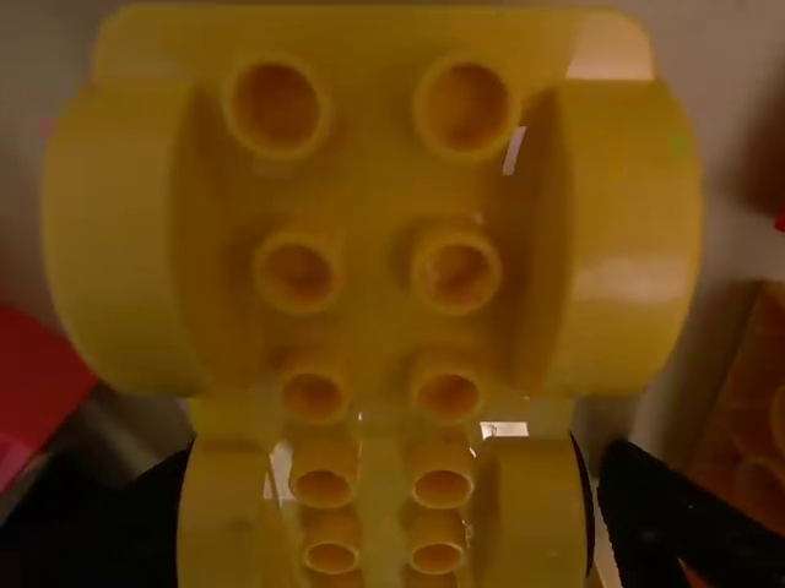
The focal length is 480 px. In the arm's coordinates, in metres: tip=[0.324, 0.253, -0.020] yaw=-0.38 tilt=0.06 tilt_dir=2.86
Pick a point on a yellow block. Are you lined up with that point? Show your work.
Yellow block: at (378, 184)
Spot straight below the gripper: (405, 472)
Offset right in the image ≈ -0.002 m
Offset up in the image ≈ 0.061 m
Image right, in the arm's axes = (cos(yaw), sin(yaw)) = (cos(-0.38), sin(-0.38)) = (0.929, -0.371)
Image up, in the arm's axes = (-sin(yaw), cos(yaw)) = (0.371, 0.929)
Move = offset right × image right + offset up × image up = -0.002 × (0.929, -0.371) + 0.061 × (0.371, 0.929) = (0.021, 0.057) m
Goal = tip + move = (0.324, 0.253) + (0.021, 0.057) = (0.345, 0.310) m
Distance to move = √(0.021² + 0.057²) = 0.061 m
Lined up (within 0.02 m)? 0.061 ≥ 0.02, so no
